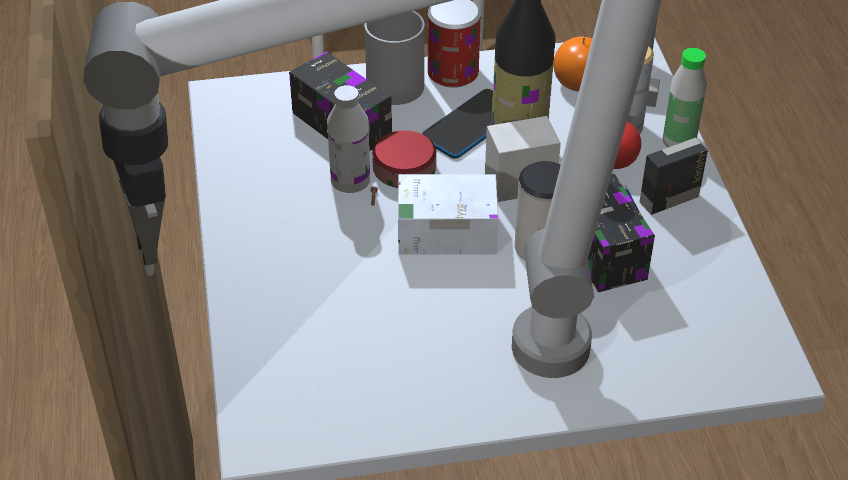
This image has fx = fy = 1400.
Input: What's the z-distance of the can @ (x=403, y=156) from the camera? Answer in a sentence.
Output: From where the picture was taken, the can @ (x=403, y=156) is about 1.84 m away.
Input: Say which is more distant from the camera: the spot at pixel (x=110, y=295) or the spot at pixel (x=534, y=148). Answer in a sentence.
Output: Depth comparison of the spot at pixel (x=110, y=295) and the spot at pixel (x=534, y=148): the farther is the spot at pixel (x=534, y=148).
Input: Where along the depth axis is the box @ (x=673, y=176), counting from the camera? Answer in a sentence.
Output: The estimated depth of the box @ (x=673, y=176) from the camera is 1.78 m.
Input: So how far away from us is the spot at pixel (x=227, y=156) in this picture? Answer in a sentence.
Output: The spot at pixel (x=227, y=156) is at a depth of 1.90 m.
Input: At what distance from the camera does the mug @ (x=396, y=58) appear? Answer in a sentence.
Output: The camera's distance to the mug @ (x=396, y=58) comes out to 1.91 m.
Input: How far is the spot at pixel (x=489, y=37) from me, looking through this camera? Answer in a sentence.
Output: From the lens, the spot at pixel (x=489, y=37) is about 3.47 m away.
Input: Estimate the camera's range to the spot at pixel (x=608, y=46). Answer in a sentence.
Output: The spot at pixel (x=608, y=46) sits 1.31 m from the camera.
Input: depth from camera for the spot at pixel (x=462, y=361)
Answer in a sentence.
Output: The camera is separated from the spot at pixel (x=462, y=361) by 1.64 m.
